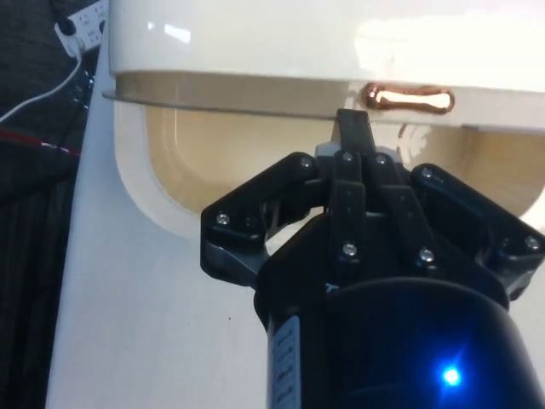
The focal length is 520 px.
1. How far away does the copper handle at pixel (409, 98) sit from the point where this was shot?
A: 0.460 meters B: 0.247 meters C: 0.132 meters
B
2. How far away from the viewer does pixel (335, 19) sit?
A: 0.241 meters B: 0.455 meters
A
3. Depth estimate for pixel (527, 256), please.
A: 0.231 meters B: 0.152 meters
B
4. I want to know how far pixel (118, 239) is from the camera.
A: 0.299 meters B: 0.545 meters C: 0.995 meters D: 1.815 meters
B
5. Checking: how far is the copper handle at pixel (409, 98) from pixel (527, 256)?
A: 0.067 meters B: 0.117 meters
B
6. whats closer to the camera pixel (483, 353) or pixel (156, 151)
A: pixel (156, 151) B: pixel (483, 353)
B
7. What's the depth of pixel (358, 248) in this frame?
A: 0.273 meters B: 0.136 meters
B
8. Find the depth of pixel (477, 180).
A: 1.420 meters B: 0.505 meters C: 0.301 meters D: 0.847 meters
B
